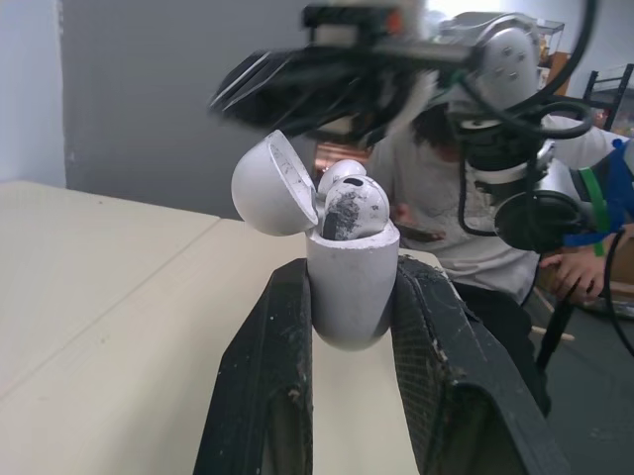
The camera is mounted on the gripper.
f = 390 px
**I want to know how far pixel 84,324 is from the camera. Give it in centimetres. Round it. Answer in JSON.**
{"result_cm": 33}

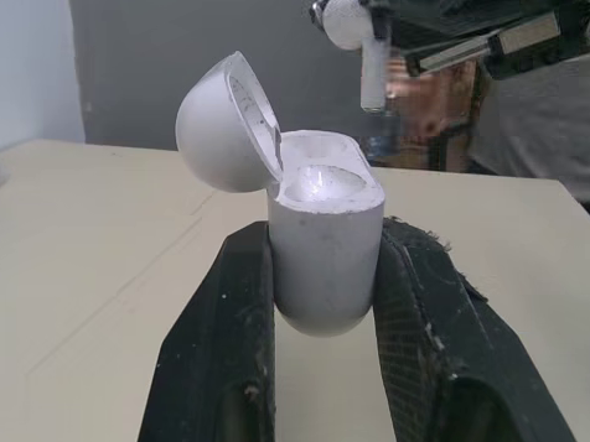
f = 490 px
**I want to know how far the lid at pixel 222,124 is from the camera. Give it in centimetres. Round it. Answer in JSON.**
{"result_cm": 8}

